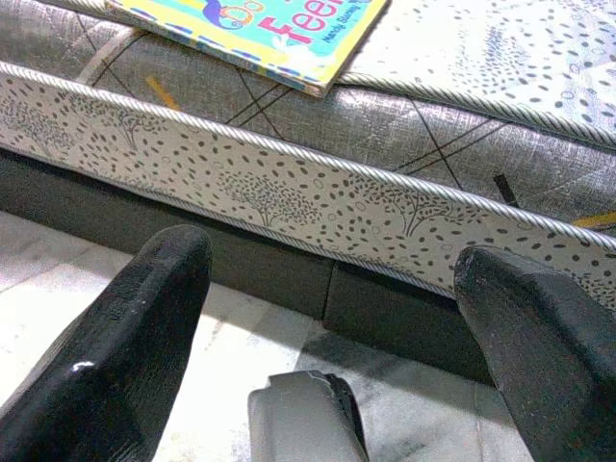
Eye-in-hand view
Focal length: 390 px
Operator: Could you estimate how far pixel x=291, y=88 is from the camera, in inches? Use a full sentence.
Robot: The camera sees pixel x=291, y=88 at a depth of 11.0in.
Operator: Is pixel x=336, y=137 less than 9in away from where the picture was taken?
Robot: no
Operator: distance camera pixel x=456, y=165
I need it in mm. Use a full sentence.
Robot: Pixel x=456, y=165 is at a depth of 280mm.
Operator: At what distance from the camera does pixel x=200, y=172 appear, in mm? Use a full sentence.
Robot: From the viewpoint of this photo, pixel x=200, y=172 is 392mm away.
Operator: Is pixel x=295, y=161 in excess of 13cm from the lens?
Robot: yes
